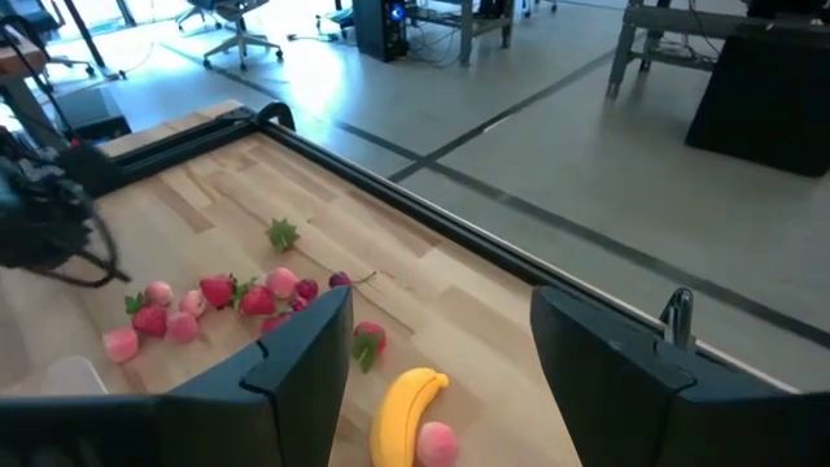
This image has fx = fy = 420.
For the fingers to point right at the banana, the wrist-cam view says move down.
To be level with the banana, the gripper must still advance 7.0 inches.
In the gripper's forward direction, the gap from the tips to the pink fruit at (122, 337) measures 9.5 inches.
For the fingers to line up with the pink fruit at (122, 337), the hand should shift 11.3 inches left.
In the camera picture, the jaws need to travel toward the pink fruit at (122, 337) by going down.
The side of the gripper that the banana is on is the left.
